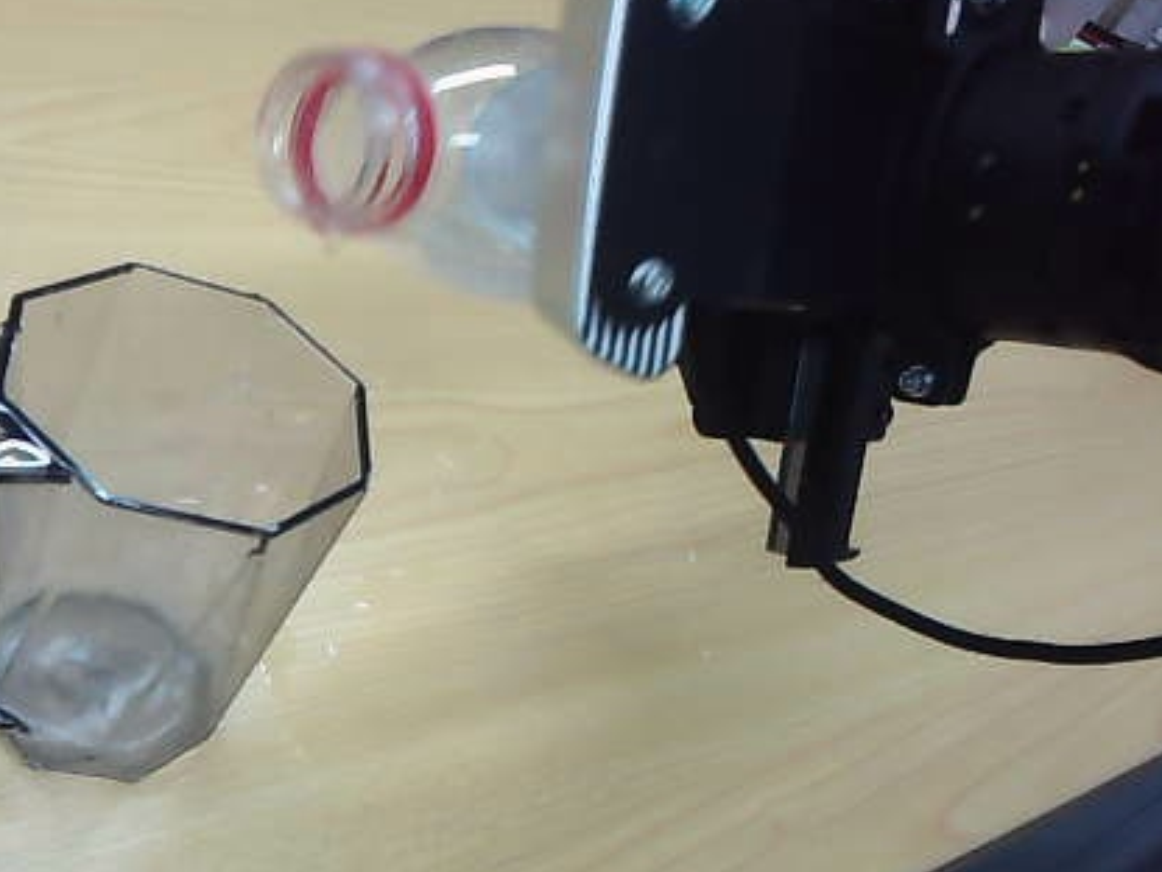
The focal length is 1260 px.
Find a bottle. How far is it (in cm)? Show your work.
Position in the image: (414, 149)
Edge pixels: (259, 135), (539, 165)
Span in the image = sqrt((539 - 259)**2 + (165 - 135)**2) = 282 px
Actual span ~ 5.9 cm
Distance from the camera = focal length * actual span / span in the image = 1260 * 5.9 / 282 = 26.4 cm
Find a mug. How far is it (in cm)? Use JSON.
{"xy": [166, 462], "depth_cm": 31.5}
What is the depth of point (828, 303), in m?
0.270
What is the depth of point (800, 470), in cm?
31.8
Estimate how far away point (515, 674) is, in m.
0.402
